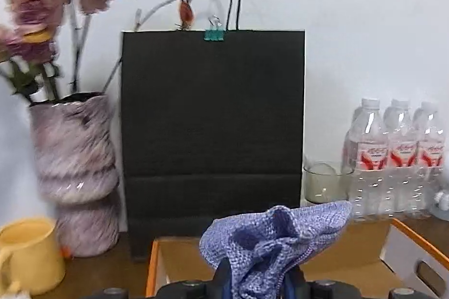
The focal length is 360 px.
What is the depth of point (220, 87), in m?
0.479
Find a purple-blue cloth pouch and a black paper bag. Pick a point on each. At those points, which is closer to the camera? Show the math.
Purple-blue cloth pouch: pixel (269, 249), depth ~ 12.2 cm
Black paper bag: pixel (213, 145), depth ~ 49.7 cm
Compare the depths: 12.2 < 49.7
Answer: purple-blue cloth pouch
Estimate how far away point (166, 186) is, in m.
0.499
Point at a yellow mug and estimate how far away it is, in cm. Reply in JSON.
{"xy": [27, 256], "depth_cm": 39.6}
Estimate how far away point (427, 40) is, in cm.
60.9
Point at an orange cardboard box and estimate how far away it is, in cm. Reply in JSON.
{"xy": [440, 270], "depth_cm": 38.6}
